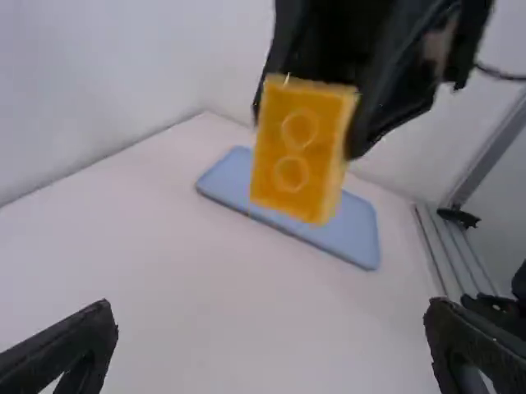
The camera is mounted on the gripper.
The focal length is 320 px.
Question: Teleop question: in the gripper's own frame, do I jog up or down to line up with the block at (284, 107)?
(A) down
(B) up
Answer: (B)

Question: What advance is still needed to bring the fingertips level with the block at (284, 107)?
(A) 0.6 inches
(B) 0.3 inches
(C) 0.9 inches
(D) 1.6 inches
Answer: (D)

